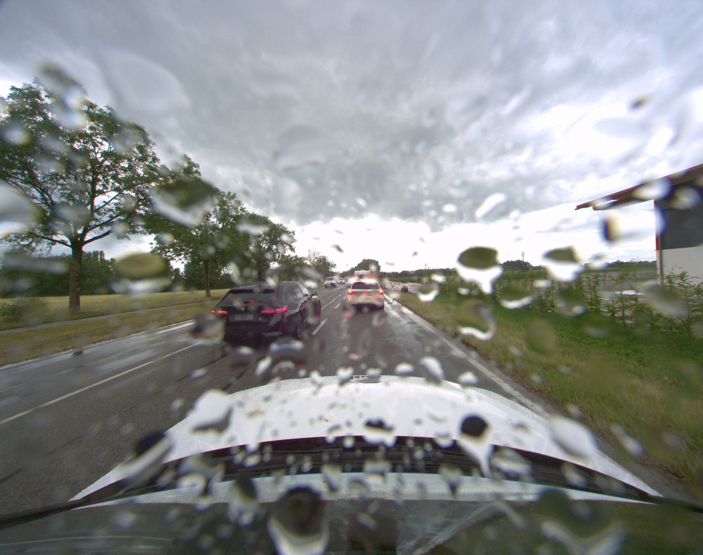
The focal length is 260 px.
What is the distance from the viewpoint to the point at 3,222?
11.4 m

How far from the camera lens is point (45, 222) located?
45.6 ft

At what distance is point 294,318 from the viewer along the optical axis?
5.15 meters

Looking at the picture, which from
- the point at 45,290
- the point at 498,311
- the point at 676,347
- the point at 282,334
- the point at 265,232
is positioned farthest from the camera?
the point at 45,290

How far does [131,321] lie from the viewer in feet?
40.3

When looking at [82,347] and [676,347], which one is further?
[82,347]

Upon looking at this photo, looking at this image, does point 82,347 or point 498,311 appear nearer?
point 82,347

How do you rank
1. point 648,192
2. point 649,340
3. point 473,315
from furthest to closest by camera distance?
point 648,192, point 473,315, point 649,340

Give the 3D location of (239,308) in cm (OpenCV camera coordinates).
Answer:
(-224, 61, 502)

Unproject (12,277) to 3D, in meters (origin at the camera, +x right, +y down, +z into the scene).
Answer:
(-99.69, 0.48, 76.20)

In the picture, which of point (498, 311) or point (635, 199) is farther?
point (635, 199)

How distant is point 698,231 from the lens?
18.3 meters

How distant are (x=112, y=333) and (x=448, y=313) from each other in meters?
12.7

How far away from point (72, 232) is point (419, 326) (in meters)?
21.5

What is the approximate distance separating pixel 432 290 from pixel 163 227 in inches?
906

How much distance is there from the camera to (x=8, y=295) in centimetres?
7854

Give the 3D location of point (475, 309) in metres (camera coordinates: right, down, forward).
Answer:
(6.28, 1.76, 13.88)

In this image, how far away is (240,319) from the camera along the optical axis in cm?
508

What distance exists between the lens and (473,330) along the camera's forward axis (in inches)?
261

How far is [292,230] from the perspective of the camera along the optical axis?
4295cm

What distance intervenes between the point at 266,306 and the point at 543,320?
9632mm

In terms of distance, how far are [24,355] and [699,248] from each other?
34.6 m

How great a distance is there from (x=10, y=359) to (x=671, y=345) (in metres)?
14.9
